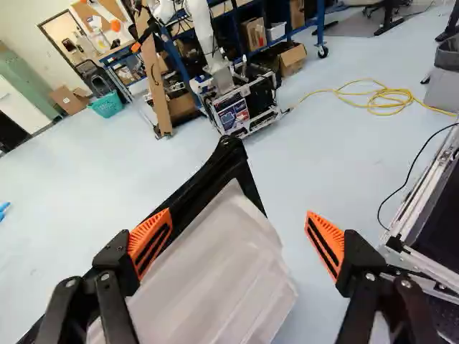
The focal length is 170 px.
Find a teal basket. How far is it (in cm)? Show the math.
Pixel: (107, 105)
Opposite edges: (96, 111), (120, 100)
Apparent size = sqrt((120 - 96)^2 + (111 - 100)^2) = 26 px
Real size: about 47.6 cm
Depth = focal length * real size / apparent size = 170 * 47.6 / 26 = 311.2 cm
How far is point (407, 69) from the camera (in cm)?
155.0
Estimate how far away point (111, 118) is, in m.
3.302
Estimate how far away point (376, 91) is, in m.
1.481
